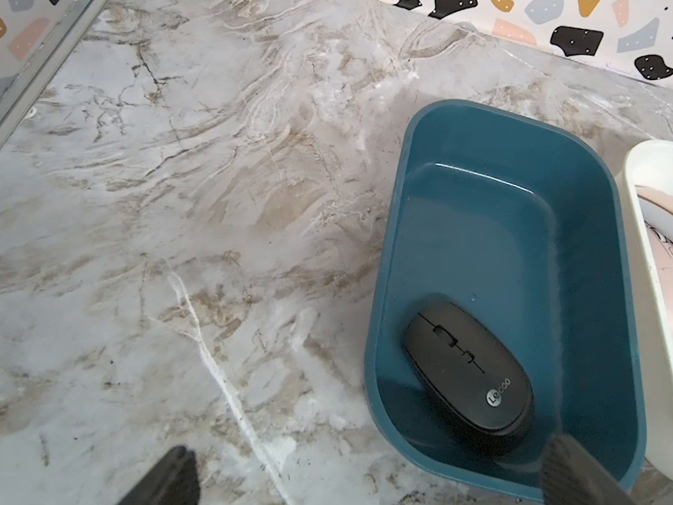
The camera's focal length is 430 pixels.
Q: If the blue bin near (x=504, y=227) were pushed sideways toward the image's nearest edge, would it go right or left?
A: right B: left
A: A
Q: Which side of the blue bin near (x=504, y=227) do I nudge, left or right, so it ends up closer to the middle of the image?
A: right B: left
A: A
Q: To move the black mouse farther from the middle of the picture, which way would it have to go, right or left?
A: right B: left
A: A
